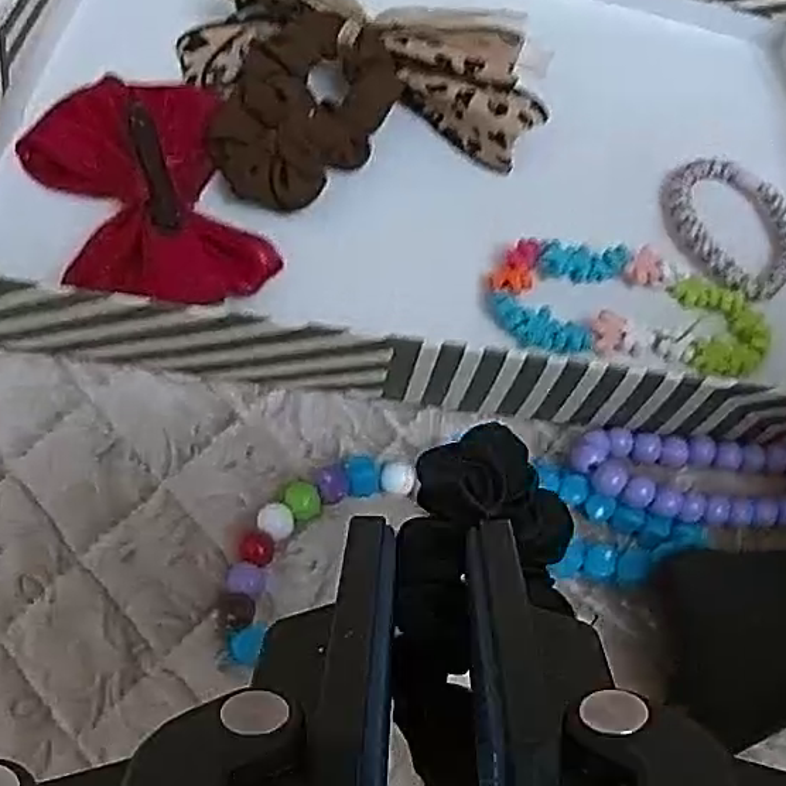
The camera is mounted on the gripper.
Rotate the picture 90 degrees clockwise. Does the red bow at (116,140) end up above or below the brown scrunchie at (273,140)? Above.
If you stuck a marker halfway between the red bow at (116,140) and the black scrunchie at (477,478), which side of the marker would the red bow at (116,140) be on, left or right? Left.
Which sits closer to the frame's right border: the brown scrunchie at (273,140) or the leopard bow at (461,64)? The leopard bow.
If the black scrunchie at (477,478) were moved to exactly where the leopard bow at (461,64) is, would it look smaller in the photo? Yes.
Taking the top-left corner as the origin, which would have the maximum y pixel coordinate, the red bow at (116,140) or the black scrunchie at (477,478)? The black scrunchie.
